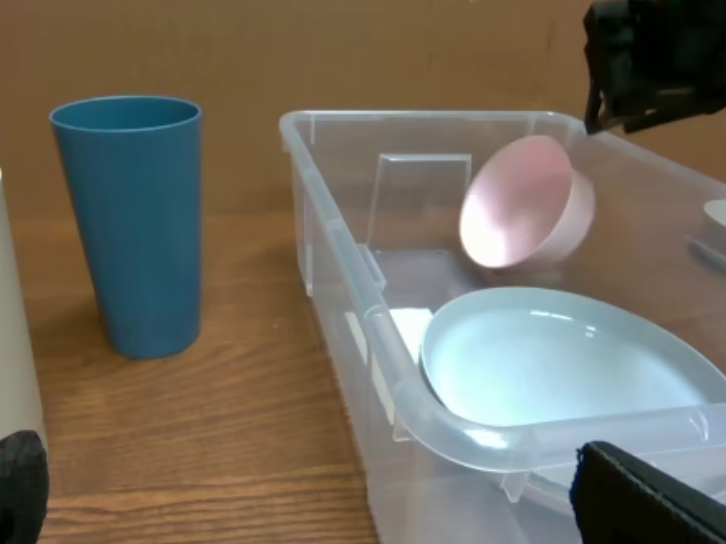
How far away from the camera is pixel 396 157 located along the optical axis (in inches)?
19.35

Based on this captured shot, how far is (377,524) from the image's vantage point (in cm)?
26.7

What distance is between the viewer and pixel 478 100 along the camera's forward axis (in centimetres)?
60.9

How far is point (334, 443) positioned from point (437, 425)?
172 millimetres

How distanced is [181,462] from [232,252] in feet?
0.843

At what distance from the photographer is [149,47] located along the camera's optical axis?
1.632 feet

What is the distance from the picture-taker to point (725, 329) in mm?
369

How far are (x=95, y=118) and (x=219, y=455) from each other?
22.6cm

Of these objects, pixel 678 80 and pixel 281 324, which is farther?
pixel 281 324

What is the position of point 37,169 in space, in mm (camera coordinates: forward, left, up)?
(527, 338, 107)

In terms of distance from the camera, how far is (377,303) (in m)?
0.212

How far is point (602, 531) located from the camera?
9.0 centimetres

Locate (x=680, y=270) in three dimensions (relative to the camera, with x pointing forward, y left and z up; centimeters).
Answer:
(39.6, -22.2, 0.1)

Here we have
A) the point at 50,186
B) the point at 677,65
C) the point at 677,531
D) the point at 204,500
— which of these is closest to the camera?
the point at 677,531

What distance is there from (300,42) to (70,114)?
10.92 inches

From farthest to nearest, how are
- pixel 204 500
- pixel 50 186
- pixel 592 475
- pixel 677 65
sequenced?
pixel 50 186 > pixel 677 65 > pixel 204 500 > pixel 592 475

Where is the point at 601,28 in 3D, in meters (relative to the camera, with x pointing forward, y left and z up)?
(0.339, -0.144, 0.148)

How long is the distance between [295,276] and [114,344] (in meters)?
0.169

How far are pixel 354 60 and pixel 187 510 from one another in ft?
1.481

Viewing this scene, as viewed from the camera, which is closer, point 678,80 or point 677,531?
point 677,531

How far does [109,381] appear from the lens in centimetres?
34.4

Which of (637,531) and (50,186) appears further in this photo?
(50,186)

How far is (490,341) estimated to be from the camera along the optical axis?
1.261ft
